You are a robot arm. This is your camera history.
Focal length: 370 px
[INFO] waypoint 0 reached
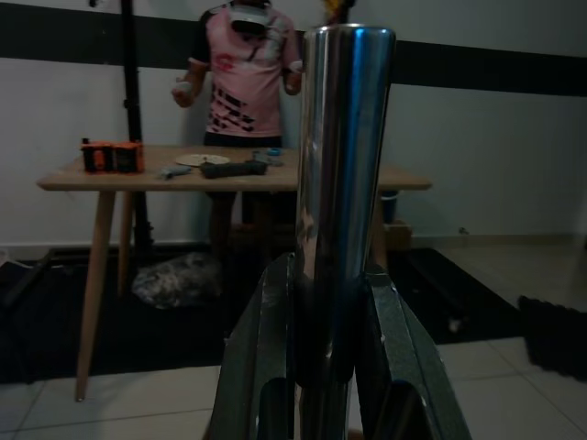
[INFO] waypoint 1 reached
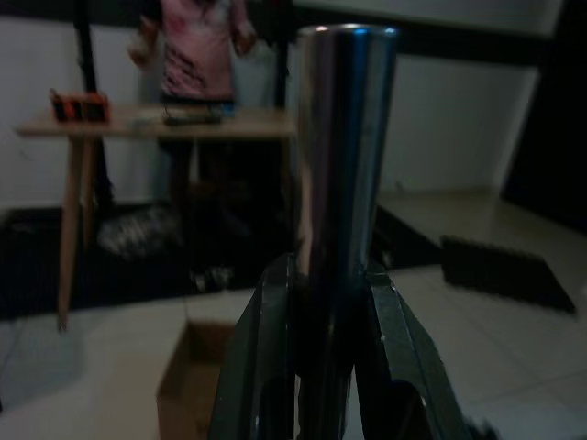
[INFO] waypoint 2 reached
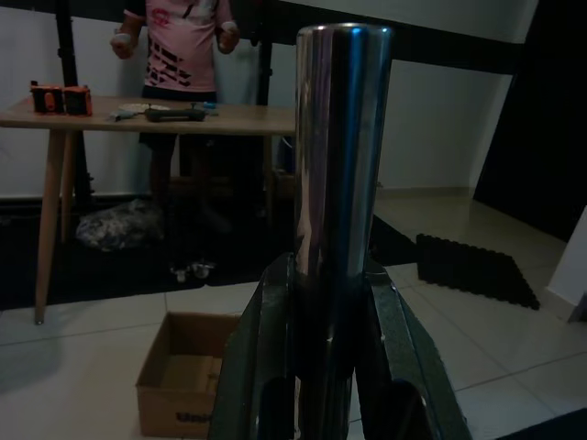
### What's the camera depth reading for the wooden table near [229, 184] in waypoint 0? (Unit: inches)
37.2 inches

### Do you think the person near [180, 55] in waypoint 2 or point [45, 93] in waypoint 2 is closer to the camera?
point [45, 93] in waypoint 2

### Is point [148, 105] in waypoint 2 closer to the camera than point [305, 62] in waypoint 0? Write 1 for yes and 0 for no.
0

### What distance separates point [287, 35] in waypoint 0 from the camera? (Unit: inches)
53.2 inches

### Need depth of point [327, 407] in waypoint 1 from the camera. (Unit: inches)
3.6 inches

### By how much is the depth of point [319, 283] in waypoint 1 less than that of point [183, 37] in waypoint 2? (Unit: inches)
54.0 inches

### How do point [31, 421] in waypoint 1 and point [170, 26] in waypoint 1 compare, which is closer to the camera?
point [31, 421] in waypoint 1

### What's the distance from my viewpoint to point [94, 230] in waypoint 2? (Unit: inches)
61.5 inches

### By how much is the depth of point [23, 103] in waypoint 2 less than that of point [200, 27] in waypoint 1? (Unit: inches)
13.4 inches

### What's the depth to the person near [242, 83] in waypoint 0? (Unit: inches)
53.3 inches

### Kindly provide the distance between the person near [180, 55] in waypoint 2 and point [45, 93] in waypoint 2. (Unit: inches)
24.7 inches

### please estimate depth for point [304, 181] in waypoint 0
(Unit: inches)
3.0 inches

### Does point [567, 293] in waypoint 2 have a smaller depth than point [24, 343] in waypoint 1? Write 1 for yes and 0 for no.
0

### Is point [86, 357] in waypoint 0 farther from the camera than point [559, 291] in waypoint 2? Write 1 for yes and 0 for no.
0

